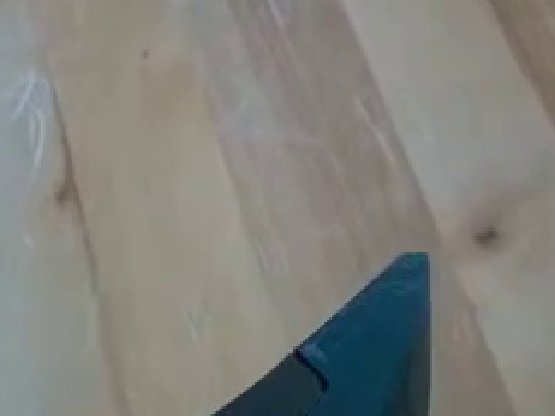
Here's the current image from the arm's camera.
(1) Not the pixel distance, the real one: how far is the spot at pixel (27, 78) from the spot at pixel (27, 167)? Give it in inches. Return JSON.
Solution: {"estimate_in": 1.0}
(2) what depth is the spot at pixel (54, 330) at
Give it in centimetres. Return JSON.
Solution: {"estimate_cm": 22.0}
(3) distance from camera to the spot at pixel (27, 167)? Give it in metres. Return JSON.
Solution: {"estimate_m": 0.235}
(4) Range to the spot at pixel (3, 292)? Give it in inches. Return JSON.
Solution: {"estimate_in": 9.1}
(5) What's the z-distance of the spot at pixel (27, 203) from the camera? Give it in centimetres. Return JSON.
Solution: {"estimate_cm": 23.3}
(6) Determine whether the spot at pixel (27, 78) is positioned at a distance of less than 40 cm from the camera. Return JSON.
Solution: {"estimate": true}
